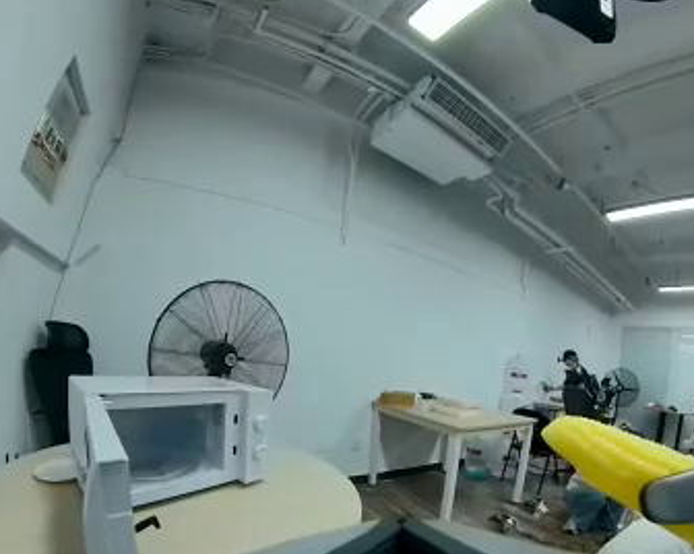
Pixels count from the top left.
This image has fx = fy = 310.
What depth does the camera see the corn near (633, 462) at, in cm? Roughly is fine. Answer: Estimated at 11 cm.
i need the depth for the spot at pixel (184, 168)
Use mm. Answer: 2110 mm or so.
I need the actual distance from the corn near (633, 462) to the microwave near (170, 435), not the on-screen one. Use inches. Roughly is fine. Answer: 40 in
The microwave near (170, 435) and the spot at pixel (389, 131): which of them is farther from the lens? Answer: The spot at pixel (389, 131) is deeper.
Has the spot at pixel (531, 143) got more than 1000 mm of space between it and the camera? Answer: yep
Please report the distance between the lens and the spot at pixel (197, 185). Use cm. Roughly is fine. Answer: Close to 213 cm.
